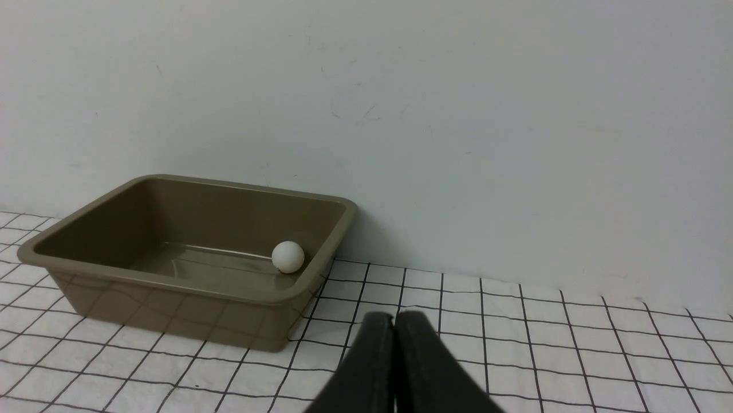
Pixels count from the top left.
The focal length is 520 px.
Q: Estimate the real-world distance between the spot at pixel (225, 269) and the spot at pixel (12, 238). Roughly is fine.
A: 13 in
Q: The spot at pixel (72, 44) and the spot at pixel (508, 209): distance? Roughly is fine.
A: 23 in
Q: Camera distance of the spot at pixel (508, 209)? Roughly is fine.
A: 25 in
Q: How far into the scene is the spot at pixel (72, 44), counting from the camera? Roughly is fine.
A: 25 in
